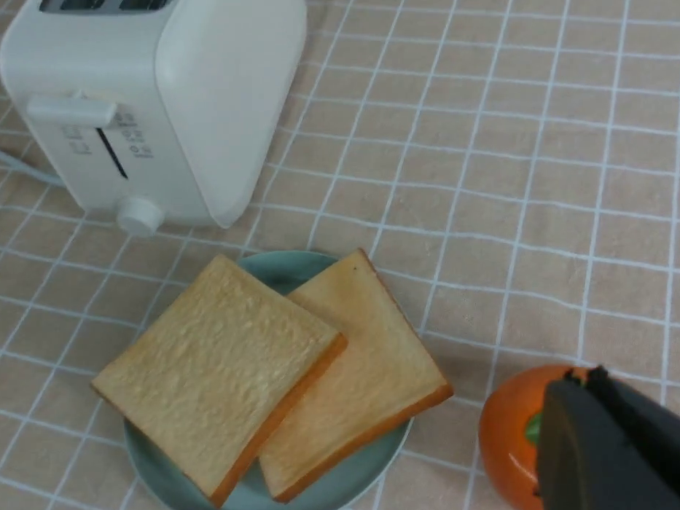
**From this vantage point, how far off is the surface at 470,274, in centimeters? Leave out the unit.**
45.5

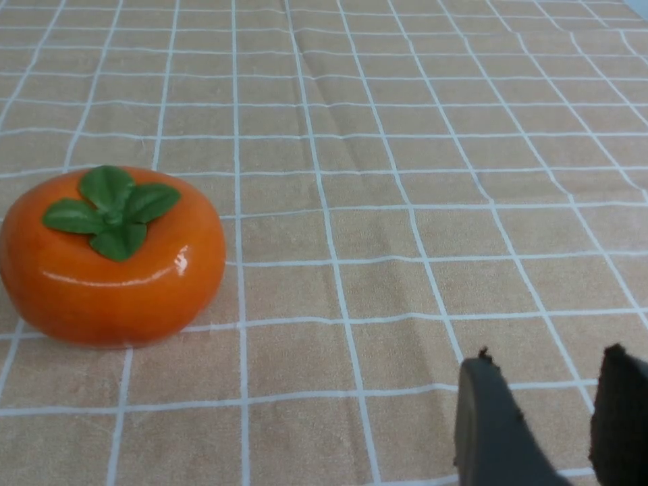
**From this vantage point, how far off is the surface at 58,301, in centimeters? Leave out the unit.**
22.4

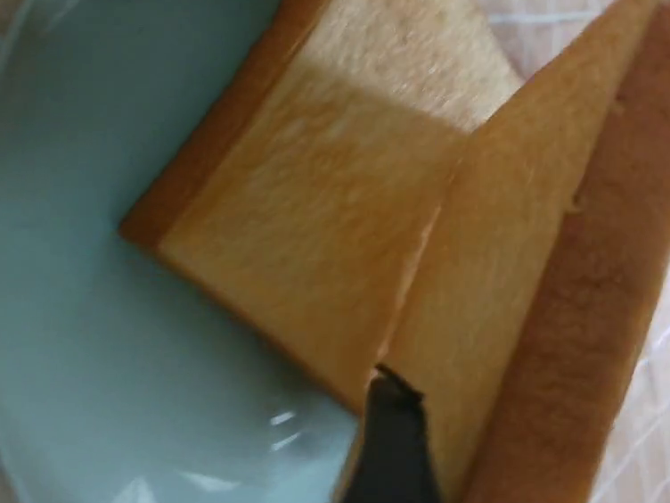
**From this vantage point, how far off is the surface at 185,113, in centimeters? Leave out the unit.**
17.5

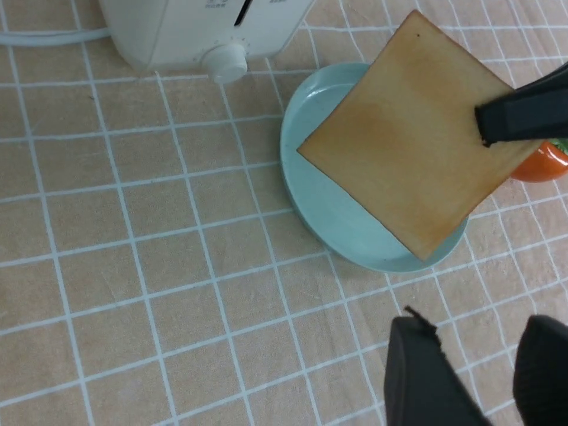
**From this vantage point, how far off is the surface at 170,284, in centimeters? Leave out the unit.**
36.0

